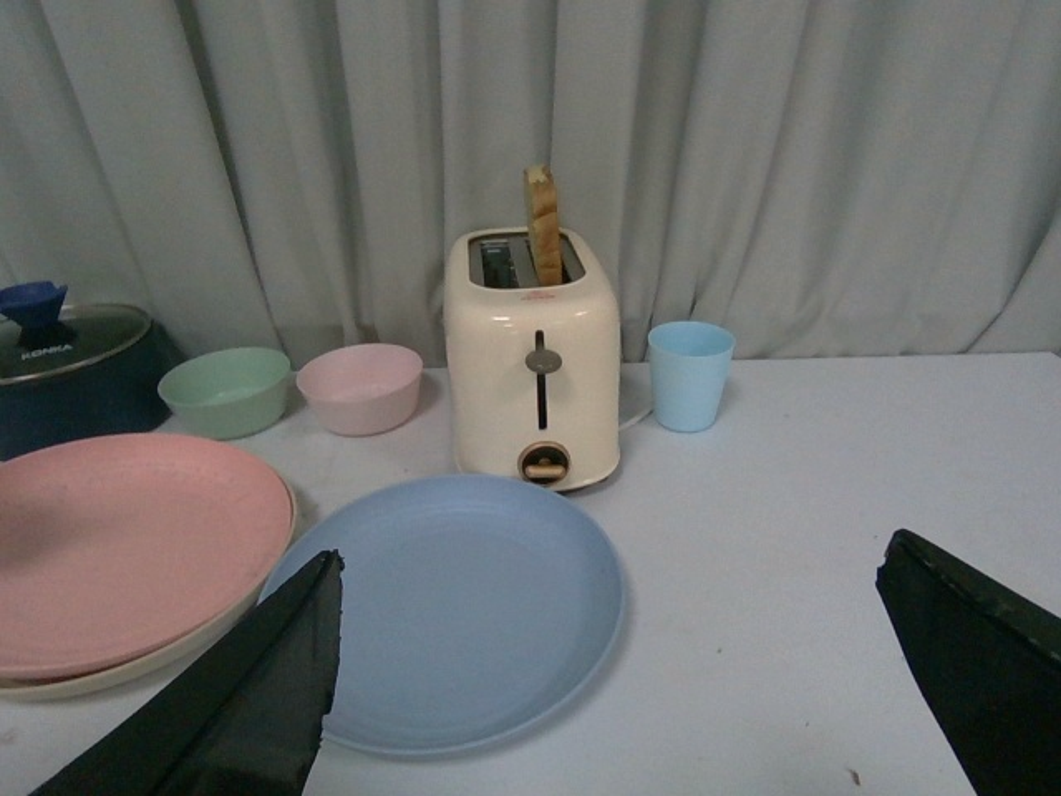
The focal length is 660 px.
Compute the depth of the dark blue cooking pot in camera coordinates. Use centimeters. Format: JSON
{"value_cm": 57.0}
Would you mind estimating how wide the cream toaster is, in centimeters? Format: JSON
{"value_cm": 12.7}
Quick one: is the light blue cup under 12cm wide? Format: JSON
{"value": true}
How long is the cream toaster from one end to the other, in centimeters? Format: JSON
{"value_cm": 18.6}
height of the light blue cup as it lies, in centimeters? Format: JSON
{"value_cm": 8.1}
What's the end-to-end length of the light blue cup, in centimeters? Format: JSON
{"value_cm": 10.7}
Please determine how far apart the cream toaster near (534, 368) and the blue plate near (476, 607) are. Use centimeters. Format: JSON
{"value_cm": 16.4}
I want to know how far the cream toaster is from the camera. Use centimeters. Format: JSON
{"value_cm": 45.5}
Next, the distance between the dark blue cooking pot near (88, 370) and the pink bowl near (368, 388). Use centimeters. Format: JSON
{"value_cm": 24.5}
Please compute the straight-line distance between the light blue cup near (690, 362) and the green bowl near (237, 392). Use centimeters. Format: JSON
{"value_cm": 45.3}
